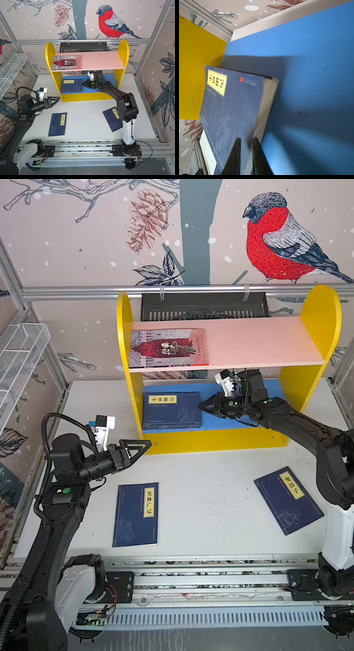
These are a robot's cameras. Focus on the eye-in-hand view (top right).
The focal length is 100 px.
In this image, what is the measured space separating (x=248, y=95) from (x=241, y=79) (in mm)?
23

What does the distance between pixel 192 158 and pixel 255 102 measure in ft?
2.63

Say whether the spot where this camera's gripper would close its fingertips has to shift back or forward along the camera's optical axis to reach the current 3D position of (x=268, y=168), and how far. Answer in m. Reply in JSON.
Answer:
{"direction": "back", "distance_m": 0.030}

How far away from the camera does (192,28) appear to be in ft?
0.58

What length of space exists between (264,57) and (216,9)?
51.8cm

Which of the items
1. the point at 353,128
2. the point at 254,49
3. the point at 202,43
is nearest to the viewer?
the point at 353,128

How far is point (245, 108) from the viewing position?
0.350ft

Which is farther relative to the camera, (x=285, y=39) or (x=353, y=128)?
(x=285, y=39)

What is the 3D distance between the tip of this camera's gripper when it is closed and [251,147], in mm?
9

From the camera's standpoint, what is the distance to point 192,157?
58.1cm

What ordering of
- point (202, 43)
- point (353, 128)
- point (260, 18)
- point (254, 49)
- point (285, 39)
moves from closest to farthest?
point (353, 128) < point (285, 39) < point (254, 49) < point (202, 43) < point (260, 18)

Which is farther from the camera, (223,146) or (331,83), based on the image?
(223,146)

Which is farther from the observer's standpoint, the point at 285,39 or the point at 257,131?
the point at 285,39

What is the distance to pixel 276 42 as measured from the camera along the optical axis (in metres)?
0.13

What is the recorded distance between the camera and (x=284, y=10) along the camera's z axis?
347 mm

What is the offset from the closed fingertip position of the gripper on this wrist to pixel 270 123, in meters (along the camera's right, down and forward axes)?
(0.024, -0.011, 0.022)

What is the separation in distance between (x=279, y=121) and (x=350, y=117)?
5.4cm

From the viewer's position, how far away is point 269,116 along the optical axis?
0.384ft

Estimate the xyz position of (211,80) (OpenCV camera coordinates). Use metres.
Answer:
(-0.114, -0.013, 0.186)

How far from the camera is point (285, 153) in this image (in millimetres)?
99

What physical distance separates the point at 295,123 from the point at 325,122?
23 millimetres

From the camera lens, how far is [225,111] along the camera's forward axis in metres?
0.14

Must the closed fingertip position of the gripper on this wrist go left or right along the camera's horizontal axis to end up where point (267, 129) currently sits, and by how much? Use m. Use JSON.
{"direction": "right", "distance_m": 0.021}

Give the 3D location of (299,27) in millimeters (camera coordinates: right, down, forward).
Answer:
(35, -62, 117)

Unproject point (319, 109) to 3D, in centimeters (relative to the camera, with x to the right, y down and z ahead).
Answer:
(4.1, 1.6, 9.1)

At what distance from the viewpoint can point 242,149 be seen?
10.2cm

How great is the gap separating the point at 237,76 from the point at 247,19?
1.499ft
